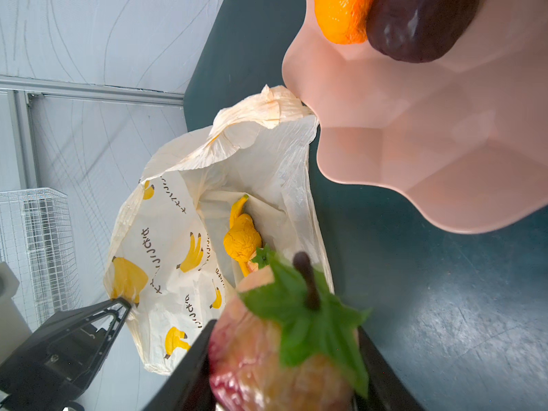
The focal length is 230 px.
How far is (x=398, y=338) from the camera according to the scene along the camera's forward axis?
22.3cm

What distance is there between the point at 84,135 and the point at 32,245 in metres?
0.287

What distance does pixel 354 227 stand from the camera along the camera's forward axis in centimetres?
24.8

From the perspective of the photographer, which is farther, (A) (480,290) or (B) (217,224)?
(B) (217,224)

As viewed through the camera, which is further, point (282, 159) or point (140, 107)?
point (140, 107)

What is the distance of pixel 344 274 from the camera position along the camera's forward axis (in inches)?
10.68

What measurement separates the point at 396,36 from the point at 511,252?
0.148m

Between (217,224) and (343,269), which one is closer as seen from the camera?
(343,269)

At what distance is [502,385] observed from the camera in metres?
0.161

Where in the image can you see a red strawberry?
[261,355]

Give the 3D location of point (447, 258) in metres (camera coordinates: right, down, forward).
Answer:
(0.135, 0.038, 0.178)

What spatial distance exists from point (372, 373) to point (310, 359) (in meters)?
0.017

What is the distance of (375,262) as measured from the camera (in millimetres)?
232

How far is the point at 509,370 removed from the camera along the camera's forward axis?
0.157 meters

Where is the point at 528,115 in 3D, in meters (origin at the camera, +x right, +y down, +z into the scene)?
(0.129, -0.043, 0.113)

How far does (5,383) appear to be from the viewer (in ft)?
0.611

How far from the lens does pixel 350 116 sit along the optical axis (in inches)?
7.47

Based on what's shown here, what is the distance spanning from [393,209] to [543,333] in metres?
0.112
